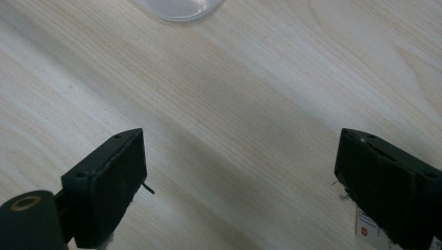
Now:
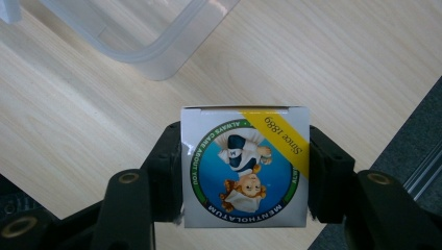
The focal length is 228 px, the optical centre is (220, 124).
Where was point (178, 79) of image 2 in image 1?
[221, 21]
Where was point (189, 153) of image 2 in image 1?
moved
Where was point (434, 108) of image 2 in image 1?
out of view
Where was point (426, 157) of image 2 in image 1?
out of view
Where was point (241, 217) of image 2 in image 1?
moved
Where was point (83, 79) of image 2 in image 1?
[49, 27]
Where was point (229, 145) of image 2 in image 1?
moved
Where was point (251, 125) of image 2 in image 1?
moved
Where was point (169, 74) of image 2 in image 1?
[204, 12]
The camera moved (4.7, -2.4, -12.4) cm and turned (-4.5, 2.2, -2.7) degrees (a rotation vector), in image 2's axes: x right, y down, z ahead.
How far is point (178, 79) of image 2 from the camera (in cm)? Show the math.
Same point in image 1: (221, 21)
Lens distortion: small
With the camera's turn undone = (221, 21) rotated by (4.5, -2.2, 2.7) degrees = (218, -1)
Shift in y = -1 − 79 = -80 px
Pixels from centre = -1 − 124 = -125 px
Depth = (focal length × move down − pixels from centre × move ahead) ÷ shift = (228 × (-2.4) − (-125) × (-12.4)) ÷ (-80) = (-547.2 − 1550) ÷ (-80) = -2097.2 ÷ (-80) = 26.2 cm
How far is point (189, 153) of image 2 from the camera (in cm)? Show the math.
Same point in image 1: it moved, so can't triangulate
Depth ≈ 8.3 cm
